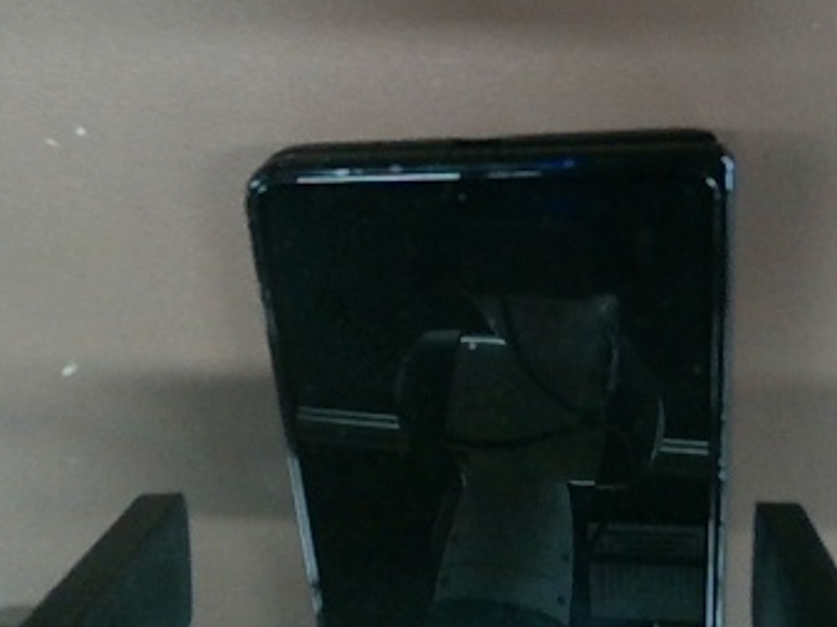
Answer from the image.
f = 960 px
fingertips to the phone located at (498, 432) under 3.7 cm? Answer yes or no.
yes
